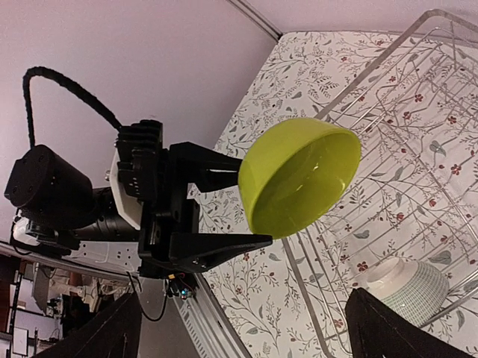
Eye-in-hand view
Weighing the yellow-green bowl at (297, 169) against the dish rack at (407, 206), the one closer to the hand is the yellow-green bowl.
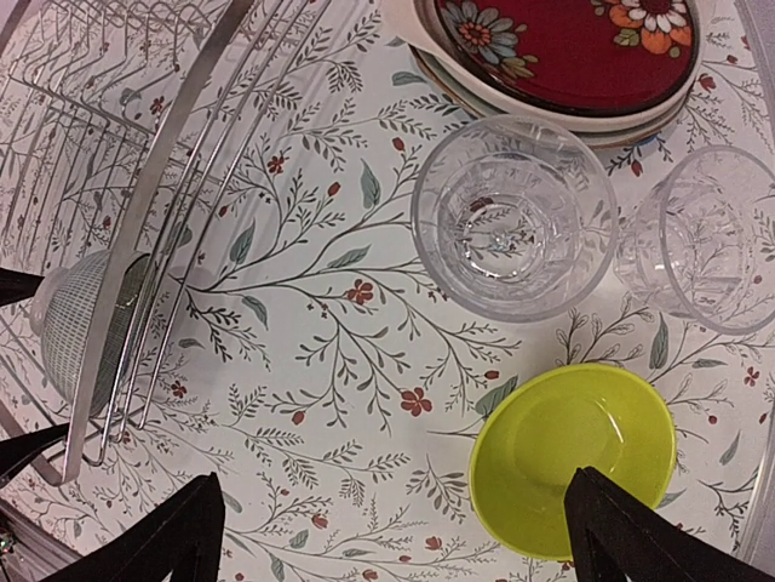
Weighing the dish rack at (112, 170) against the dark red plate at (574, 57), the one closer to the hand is the dark red plate.
